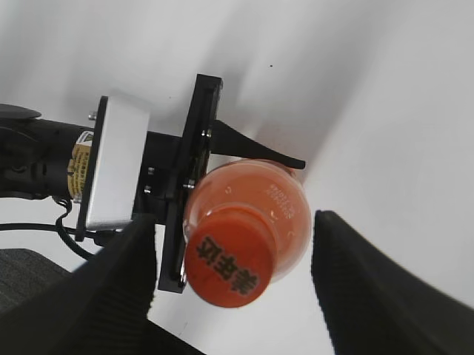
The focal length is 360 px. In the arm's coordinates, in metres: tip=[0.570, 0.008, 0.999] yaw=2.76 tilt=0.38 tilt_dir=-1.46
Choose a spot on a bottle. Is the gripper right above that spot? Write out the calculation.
Bottle: pixel (247, 221)
Going straight down, the gripper lands at: (235, 239)
Offset right in the image: about 0.005 m
Offset up in the image: about 0.007 m
Image right, in the arm's axes = (cos(yaw), sin(yaw)) = (cos(2.76), sin(2.76)) = (-0.928, 0.372)
Image up, in the arm's axes = (-sin(yaw), cos(yaw)) = (-0.372, -0.928)
Move = offset right * image right + offset up * image up = 0.005 * (-0.928, 0.372) + 0.007 * (-0.372, -0.928) = (-0.007, -0.005) m
Goal = tip + move = (0.570, 0.008) + (-0.007, -0.005) = (0.563, 0.003) m
Length of the move = sqrt((-0.007)^2 + (-0.005)^2) = 0.009 m
Lined up (within 0.02 m)? 0.009 < 0.02, so yes
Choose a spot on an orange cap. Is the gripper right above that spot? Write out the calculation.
Orange cap: pixel (231, 249)
Going straight down, the gripper lands at: (235, 239)
Offset right in the image: about 0.000 m
Offset up in the image: about 0.000 m
Image right, in the arm's axes = (cos(yaw), sin(yaw)) = (cos(2.76), sin(2.76)) = (-0.928, 0.372)
Image up, in the arm's axes = (-sin(yaw), cos(yaw)) = (-0.372, -0.928)
Move = offset right * image right + offset up * image up = 0.000 * (-0.928, 0.372) + 0.000 * (-0.372, -0.928) = (0.000, 0.000) m
Goal = tip + move = (0.570, 0.008) + (0.000, 0.000) = (0.570, 0.008) m
Length of the move = sqrt(0.000^2 + 0.000^2) = 0.000 m
Lined up (within 0.02 m)? 0.000 < 0.02, so yes
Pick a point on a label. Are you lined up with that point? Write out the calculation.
Label: pixel (78, 166)
Going straight down, the gripper lands at: (235, 239)
Offset right in the image: about -0.127 m
Offset up in the image: about 0.011 m
Image right, in the arm's axes = (cos(yaw), sin(yaw)) = (cos(2.76), sin(2.76)) = (-0.928, 0.372)
Image up, in the arm's axes = (-sin(yaw), cos(yaw)) = (-0.372, -0.928)
Move = offset right * image right + offset up * image up = -0.127 * (-0.928, 0.372) + 0.011 * (-0.372, -0.928) = (0.114, -0.057) m
Goal = tip + move = (0.570, 0.008) + (0.114, -0.057) = (0.684, -0.049) m
Length of the move = sqrt(0.114^2 + (-0.057)^2) = 0.127 m
Lined up (within 0.02 m)? 0.127 >= 0.02, so no
